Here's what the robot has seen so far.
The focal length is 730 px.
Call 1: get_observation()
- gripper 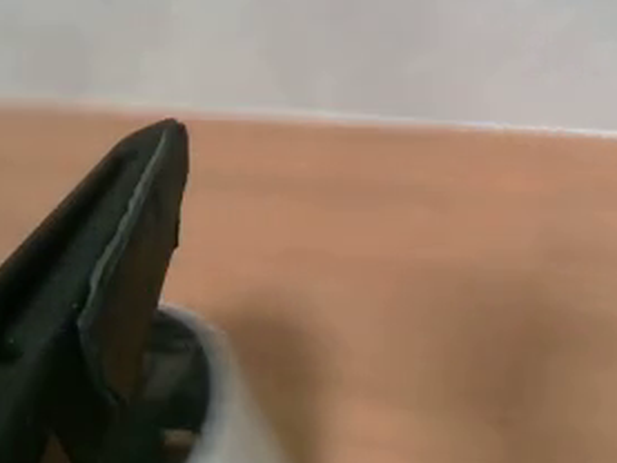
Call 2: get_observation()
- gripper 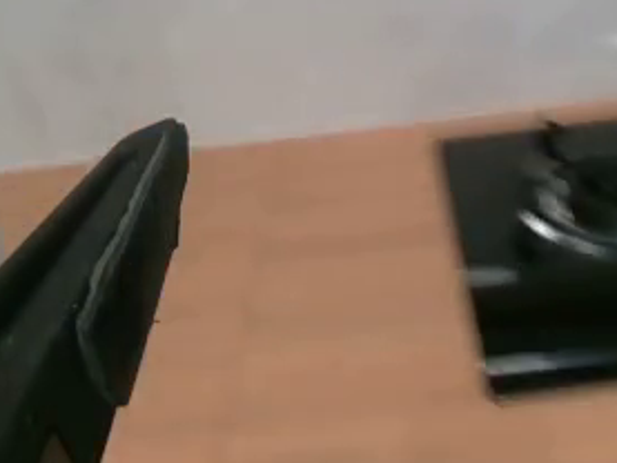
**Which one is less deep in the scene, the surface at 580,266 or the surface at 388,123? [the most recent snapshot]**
surface at 580,266

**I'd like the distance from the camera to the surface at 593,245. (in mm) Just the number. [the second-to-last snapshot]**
676

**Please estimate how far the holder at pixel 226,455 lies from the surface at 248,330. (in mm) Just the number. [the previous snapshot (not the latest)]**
334

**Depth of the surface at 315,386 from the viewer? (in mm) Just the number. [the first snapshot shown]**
633

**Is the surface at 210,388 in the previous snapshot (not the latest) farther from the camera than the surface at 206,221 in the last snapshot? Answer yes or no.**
no

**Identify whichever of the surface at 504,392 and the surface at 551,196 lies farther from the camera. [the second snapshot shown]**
surface at 551,196

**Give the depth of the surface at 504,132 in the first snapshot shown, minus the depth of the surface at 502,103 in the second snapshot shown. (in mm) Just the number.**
-143

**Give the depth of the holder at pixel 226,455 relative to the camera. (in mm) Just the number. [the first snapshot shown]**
366

